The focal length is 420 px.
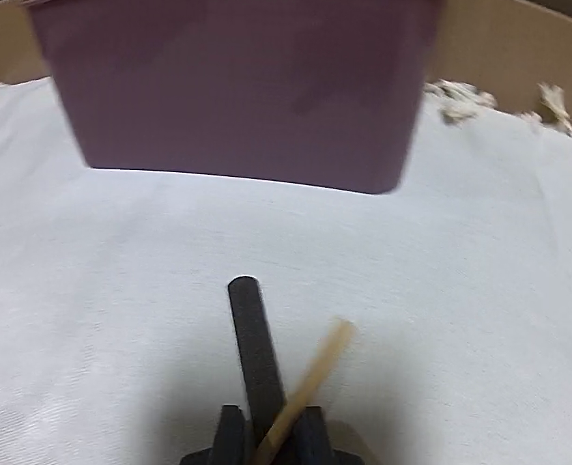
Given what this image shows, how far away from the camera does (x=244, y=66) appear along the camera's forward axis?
0.164 metres

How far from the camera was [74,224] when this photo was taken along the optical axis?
0.188 meters

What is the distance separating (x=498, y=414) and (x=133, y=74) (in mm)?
202

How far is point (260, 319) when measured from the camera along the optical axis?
15.0cm

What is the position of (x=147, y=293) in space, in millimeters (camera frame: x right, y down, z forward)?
(-55, 23, 160)

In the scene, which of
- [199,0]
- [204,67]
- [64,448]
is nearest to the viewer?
[64,448]

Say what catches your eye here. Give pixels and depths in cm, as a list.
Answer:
- chopstick (308, 385): 13.3 cm
- black spoon (256, 351): 14.1 cm
- bin (239, 78): 16.9 cm

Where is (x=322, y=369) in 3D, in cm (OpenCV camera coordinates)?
(1.3, 4.6, 13.8)

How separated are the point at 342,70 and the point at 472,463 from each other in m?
0.150

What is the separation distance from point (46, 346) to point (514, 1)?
299 millimetres

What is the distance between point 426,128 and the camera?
9.42 inches

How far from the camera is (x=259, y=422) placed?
122 mm

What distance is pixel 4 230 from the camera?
0.617 feet

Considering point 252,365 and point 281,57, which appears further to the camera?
point 281,57

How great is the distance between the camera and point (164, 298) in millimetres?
158

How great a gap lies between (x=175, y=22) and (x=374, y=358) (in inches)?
5.91

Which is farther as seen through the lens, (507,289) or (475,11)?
(475,11)

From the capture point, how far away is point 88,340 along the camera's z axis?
0.473 ft
